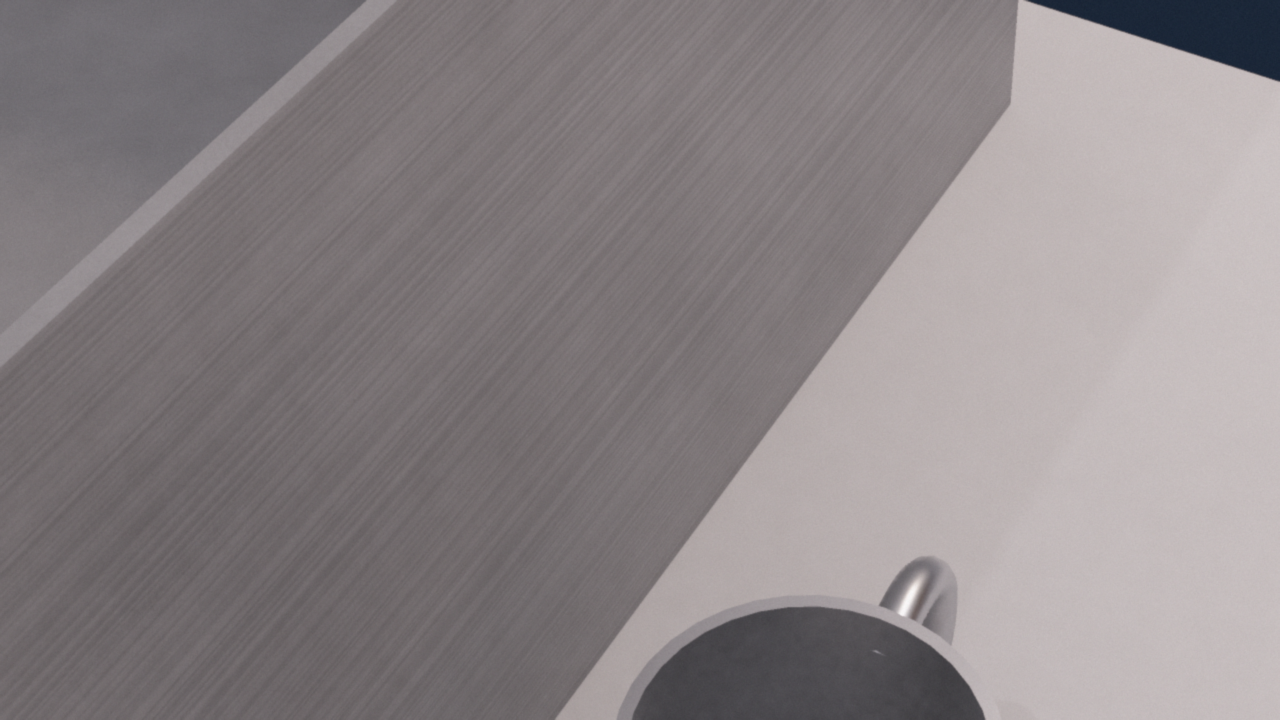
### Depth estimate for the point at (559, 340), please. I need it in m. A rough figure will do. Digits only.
0.47

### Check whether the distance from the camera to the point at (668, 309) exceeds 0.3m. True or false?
true

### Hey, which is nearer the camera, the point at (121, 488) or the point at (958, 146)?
point at (121, 488)

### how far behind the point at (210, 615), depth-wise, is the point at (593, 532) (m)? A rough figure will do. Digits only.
0.13

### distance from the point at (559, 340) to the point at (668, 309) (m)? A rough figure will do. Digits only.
0.05

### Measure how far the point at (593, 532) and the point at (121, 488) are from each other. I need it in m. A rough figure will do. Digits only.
0.18

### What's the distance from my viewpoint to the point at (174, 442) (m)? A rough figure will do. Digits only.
0.36

